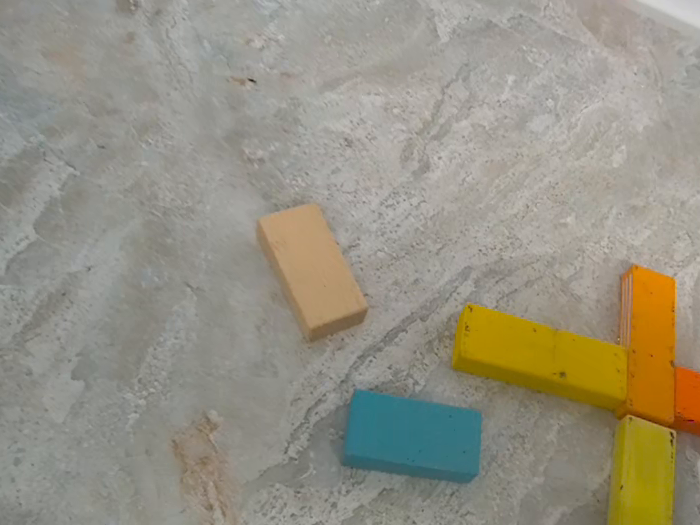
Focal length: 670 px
How much distance separates the camera from pixel (666, 401)?
Answer: 31.4 cm
Tell me which of pixel (53, 59) and pixel (656, 388) is more distant from the lens.
Answer: pixel (53, 59)
Judging by depth only, is pixel (393, 506) nearer to the viewer than pixel (350, 251)? (Y/N)
Answer: Y
Which lies at a shorter distance from the camera: pixel (517, 33) or pixel (64, 435)?
Answer: pixel (64, 435)
